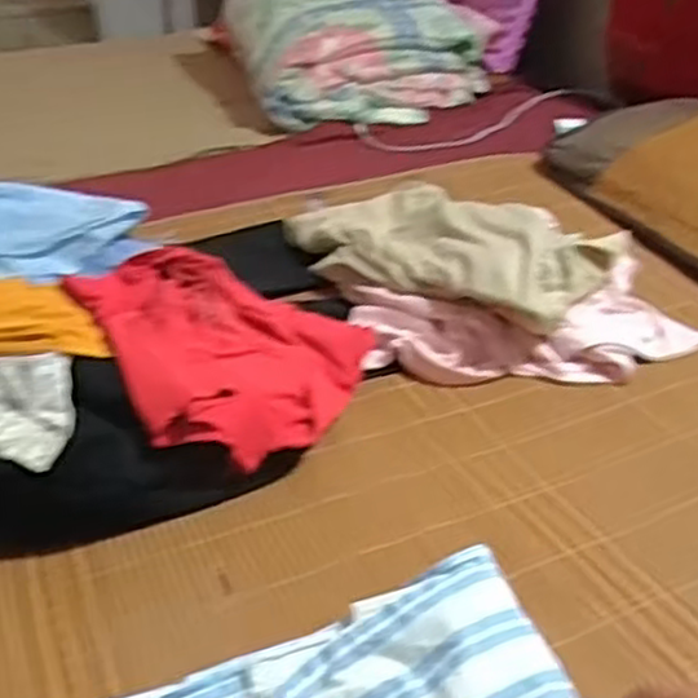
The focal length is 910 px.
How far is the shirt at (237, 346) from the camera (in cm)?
82.8
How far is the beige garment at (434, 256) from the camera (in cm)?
107.0
